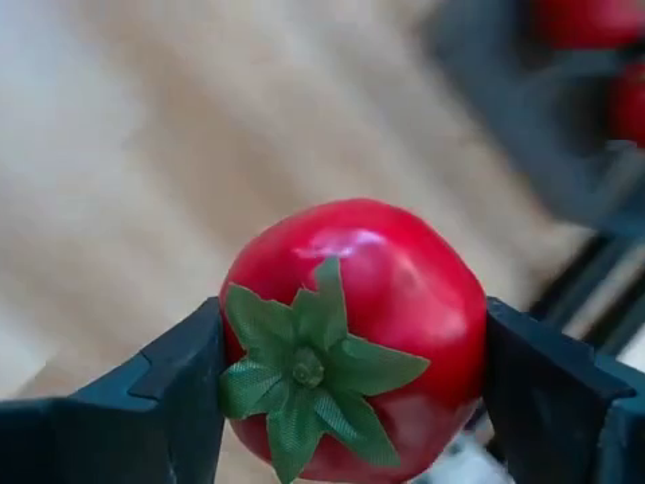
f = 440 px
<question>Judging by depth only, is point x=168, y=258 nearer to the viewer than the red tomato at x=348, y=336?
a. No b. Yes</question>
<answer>a</answer>
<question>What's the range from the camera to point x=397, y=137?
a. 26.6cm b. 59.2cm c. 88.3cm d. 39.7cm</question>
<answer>a</answer>
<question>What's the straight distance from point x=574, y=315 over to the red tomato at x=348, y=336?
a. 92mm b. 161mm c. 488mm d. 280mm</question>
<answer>d</answer>
